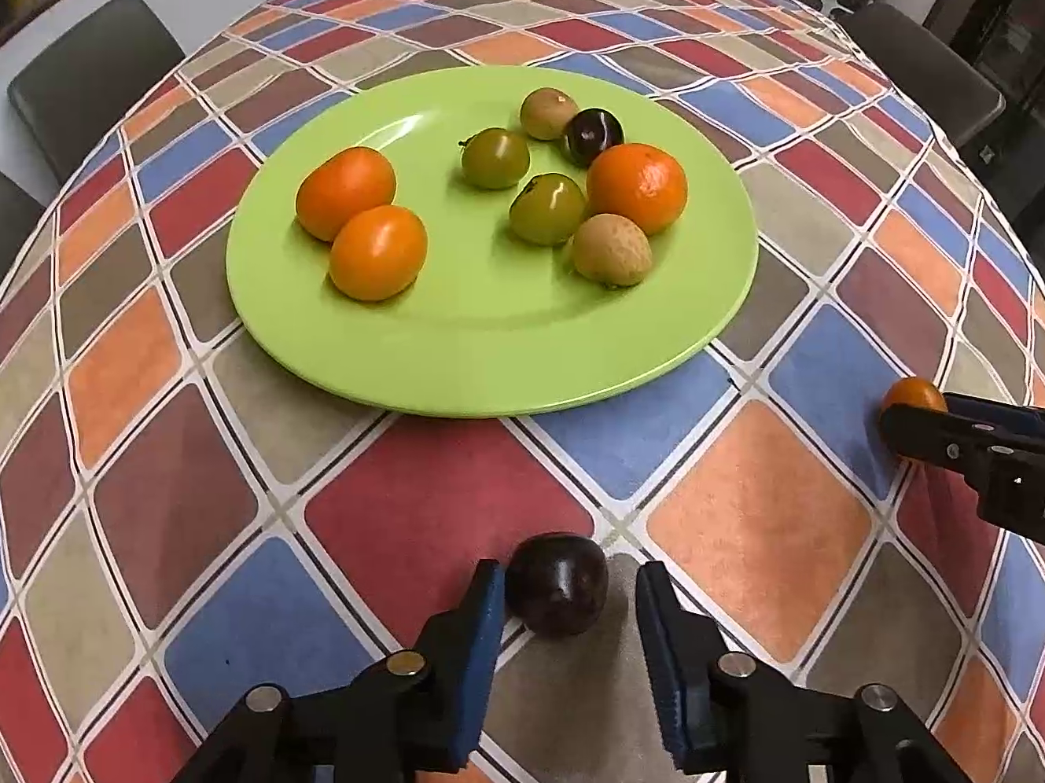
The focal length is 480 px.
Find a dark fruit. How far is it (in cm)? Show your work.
Location: (556, 575)
Opposite edges: (556, 533), (556, 636)
Apparent size = 636 - 533 = 103 px
True size ≈ 2.7 cm
Distance from the camera = focal length · true size / apparent size = 480 · 2.7 / 103 = 12.6 cm
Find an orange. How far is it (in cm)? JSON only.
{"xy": [634, 181], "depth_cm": 15.6}
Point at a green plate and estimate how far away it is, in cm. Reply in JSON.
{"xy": [494, 330], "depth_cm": 15.2}
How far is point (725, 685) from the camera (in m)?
0.073
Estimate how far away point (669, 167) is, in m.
0.160
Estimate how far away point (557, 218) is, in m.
0.158
